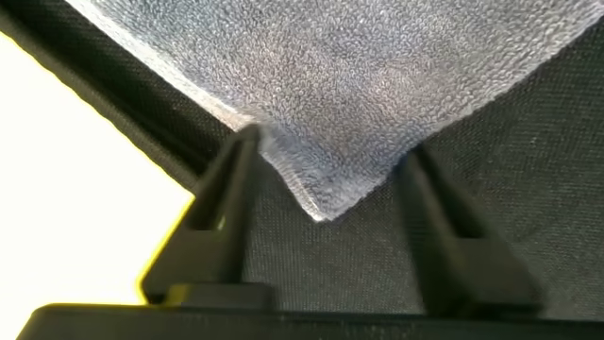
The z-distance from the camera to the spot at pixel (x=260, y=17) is 0.10 m.
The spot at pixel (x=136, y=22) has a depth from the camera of 0.11 m.
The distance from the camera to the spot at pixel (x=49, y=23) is 0.11 m.
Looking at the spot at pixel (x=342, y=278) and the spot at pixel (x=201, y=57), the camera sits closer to the spot at pixel (x=201, y=57).
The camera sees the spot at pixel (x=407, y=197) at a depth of 0.11 m.
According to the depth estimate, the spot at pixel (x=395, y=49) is 0.10 m from the camera.
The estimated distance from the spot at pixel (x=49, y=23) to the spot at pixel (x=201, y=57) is 0.06 m.
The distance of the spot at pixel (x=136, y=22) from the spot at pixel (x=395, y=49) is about 0.09 m.
